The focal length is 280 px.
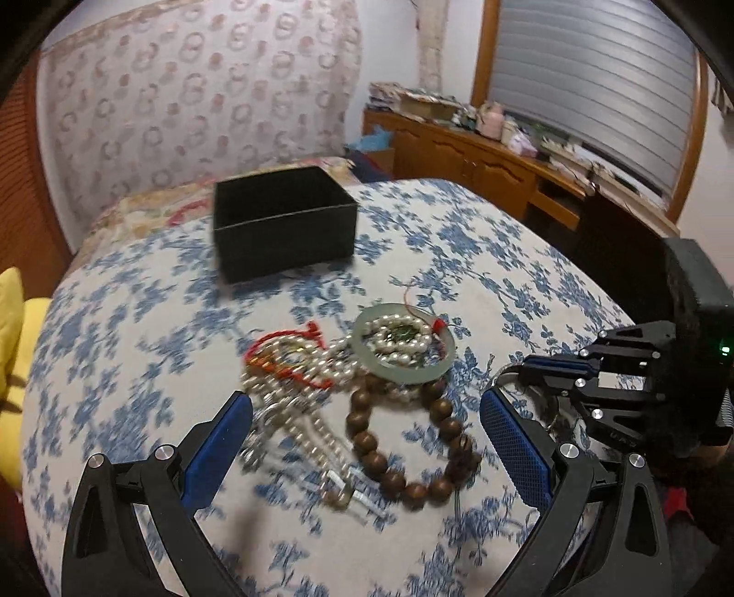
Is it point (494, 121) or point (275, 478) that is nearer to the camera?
point (275, 478)

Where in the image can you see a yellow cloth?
(14, 331)

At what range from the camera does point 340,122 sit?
181.8cm

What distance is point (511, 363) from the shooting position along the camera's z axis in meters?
0.191

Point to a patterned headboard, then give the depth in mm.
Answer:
(197, 101), 1200 mm

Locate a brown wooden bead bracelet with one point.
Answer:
(408, 441)

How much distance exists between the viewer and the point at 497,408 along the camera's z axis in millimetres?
93

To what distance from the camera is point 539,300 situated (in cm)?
25.6

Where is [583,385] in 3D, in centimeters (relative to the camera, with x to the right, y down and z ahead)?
(13.8, 4.7, 13.7)

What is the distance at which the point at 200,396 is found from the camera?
157 millimetres

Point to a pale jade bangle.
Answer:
(404,342)

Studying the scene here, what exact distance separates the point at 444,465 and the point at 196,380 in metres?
0.170

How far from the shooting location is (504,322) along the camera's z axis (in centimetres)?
23.0

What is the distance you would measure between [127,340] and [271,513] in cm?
18.6

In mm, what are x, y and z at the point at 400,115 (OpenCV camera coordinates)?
(233, -1352, 1592)

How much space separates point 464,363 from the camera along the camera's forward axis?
7.75 inches

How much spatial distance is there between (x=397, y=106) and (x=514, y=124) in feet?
2.778

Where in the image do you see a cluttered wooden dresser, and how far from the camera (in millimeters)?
[482, 147], 1208 millimeters

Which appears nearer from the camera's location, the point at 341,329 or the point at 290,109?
the point at 341,329

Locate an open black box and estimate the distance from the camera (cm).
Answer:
(282, 221), 21.4 cm

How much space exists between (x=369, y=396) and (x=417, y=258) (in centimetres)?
16.9

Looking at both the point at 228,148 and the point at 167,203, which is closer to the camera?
the point at 167,203

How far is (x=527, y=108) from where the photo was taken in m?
1.205
